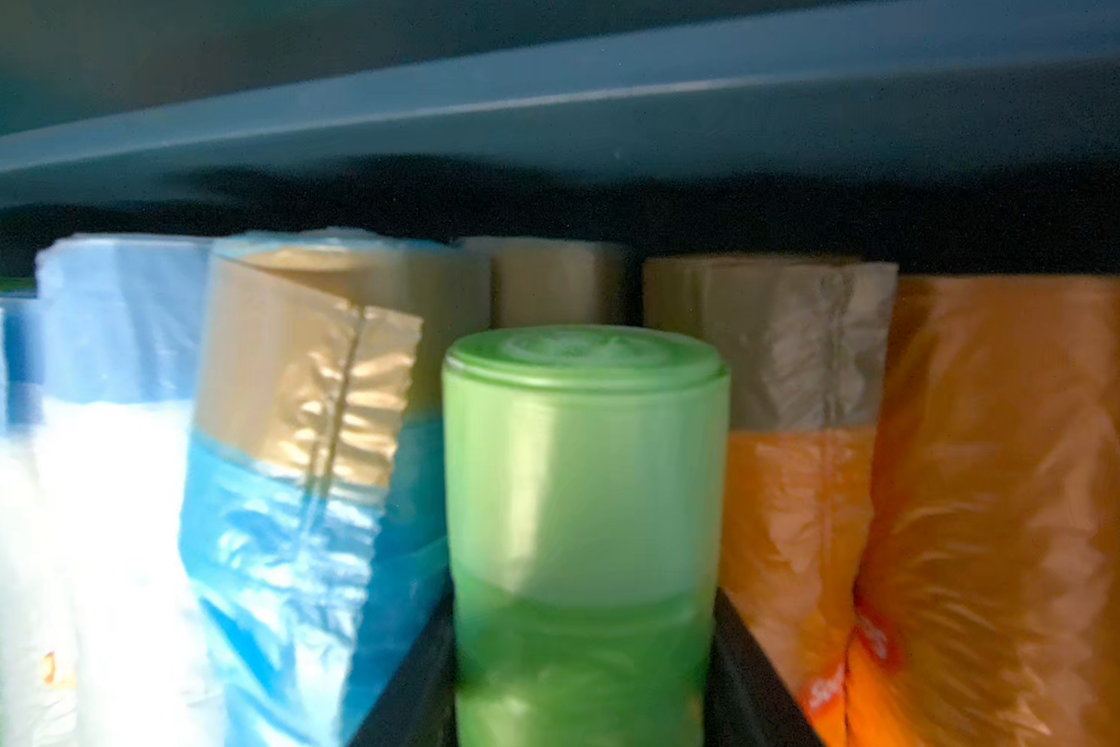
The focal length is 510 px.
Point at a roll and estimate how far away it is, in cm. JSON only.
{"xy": [582, 497], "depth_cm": 6.7}
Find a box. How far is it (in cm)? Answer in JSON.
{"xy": [543, 123], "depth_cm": 7.7}
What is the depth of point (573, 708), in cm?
7.0
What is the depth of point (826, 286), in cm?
8.7
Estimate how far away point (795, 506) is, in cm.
9.2
